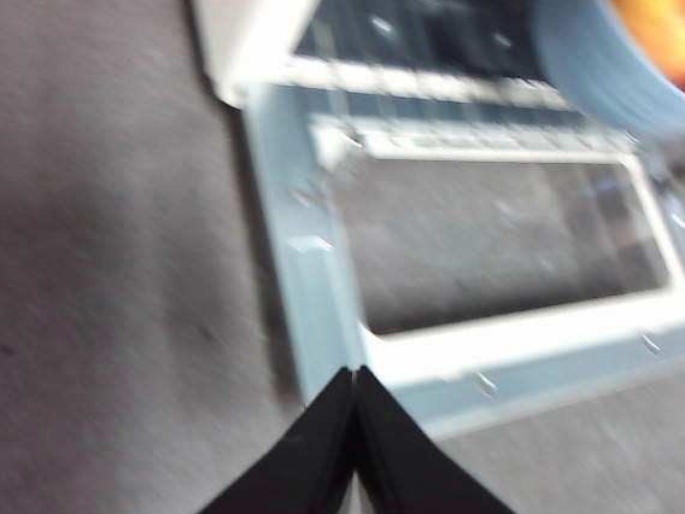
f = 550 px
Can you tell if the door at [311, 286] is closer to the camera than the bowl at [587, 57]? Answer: Yes.
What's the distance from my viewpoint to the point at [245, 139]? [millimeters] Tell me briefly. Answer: Looks like 292 mm.
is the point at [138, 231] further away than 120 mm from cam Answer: Yes.
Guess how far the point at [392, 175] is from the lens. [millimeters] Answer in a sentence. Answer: I'd say 327 mm.
